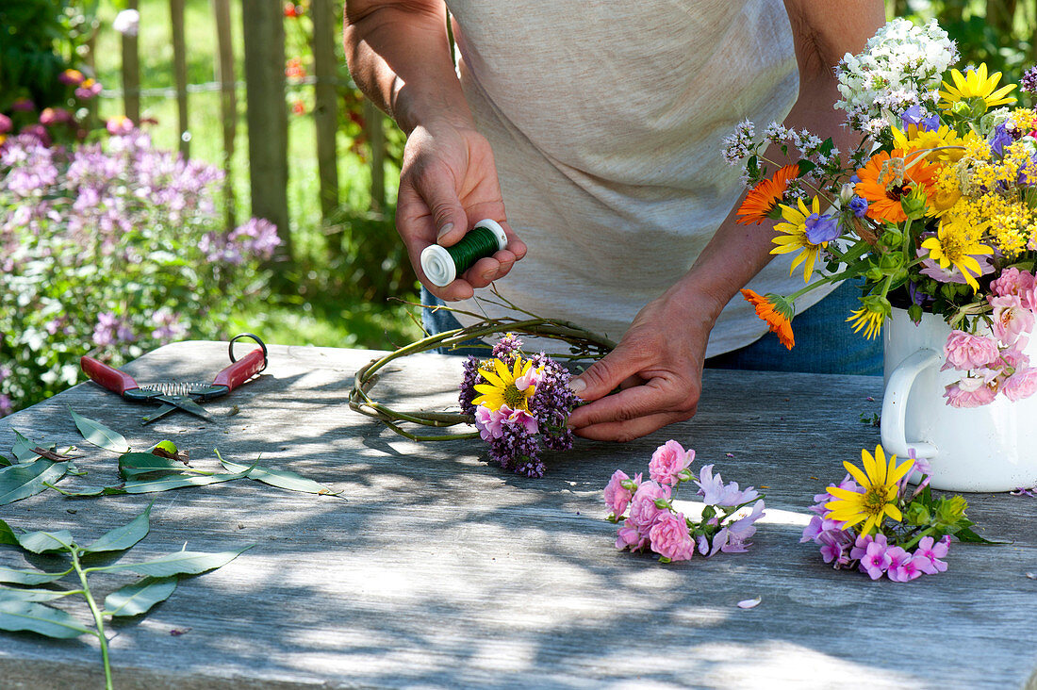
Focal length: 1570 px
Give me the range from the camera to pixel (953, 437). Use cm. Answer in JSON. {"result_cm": 112.0}
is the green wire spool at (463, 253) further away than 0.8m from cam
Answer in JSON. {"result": true}
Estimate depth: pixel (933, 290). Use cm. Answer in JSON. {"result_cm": 107.8}
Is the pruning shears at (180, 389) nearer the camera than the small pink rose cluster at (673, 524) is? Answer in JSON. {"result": false}
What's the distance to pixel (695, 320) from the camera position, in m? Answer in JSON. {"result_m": 1.288}
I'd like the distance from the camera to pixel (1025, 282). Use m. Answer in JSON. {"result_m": 1.047}
